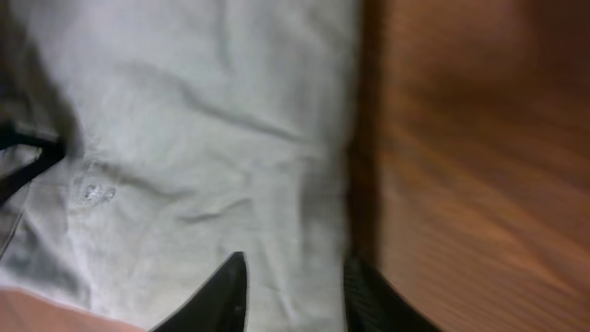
How far away is the fabric at [191, 90] from the hand's fingertips?
About 5.8 inches

